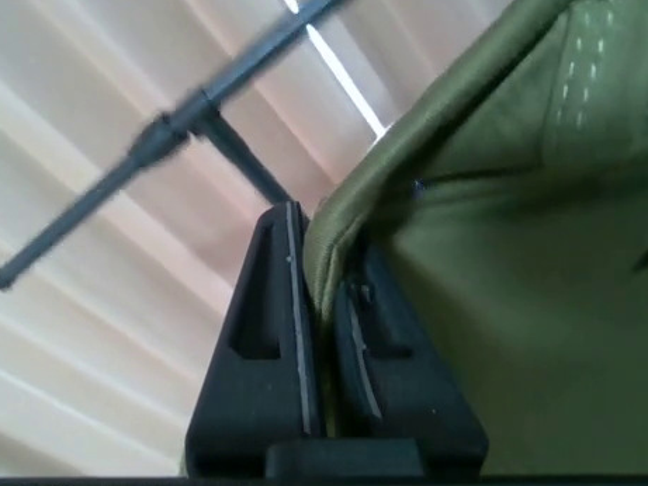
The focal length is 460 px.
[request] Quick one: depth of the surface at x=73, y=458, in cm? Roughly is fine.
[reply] Around 116 cm.
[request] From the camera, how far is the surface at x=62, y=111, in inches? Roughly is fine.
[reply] The surface at x=62, y=111 sits about 23 in away.
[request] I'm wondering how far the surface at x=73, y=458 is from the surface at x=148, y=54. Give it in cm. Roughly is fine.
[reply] About 112 cm.
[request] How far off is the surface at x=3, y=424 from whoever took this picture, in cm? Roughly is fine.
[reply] The surface at x=3, y=424 sits about 103 cm away.
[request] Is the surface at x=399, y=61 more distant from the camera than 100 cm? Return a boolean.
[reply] false
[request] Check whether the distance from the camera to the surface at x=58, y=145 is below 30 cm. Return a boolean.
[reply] false
